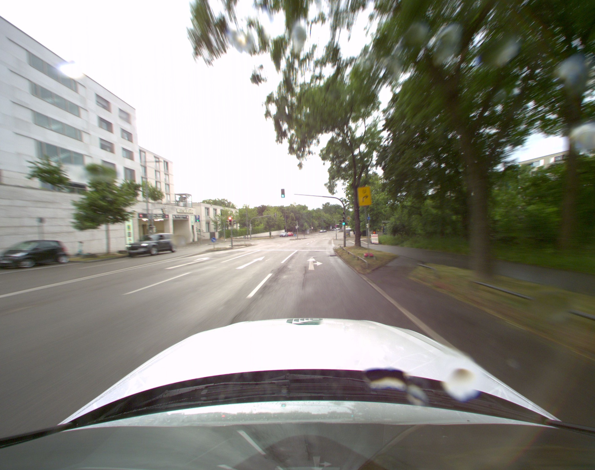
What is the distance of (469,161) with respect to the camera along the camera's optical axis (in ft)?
17.2

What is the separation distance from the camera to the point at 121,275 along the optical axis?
27.4ft

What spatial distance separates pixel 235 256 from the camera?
15.0 metres

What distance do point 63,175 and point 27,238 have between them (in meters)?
6.85

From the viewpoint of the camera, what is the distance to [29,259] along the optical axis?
12.8 metres

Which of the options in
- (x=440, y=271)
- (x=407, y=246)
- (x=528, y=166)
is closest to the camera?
(x=440, y=271)

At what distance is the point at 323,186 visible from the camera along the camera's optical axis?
21.7m

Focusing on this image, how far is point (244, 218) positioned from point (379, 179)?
56.8 m

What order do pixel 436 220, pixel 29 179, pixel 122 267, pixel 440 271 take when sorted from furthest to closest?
pixel 29 179, pixel 436 220, pixel 122 267, pixel 440 271

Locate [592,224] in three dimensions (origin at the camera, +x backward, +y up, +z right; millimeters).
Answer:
(-9947, 404, 12980)

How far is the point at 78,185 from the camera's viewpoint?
27166 mm

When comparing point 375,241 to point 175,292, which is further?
point 375,241

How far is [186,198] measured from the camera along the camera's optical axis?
148ft

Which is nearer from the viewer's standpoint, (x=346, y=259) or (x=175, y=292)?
(x=175, y=292)

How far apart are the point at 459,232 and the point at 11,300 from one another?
19.6 m

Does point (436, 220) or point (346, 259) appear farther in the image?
point (436, 220)

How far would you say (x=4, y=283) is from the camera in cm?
817

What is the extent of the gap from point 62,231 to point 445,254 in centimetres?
3134

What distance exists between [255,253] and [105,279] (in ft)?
30.8

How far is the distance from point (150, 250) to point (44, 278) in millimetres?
9606

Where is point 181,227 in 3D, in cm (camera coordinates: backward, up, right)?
(-4491, 130, -2428)

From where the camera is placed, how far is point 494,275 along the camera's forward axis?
240 inches

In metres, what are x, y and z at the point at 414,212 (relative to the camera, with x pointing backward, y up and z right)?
(-26.82, 2.53, 13.62)
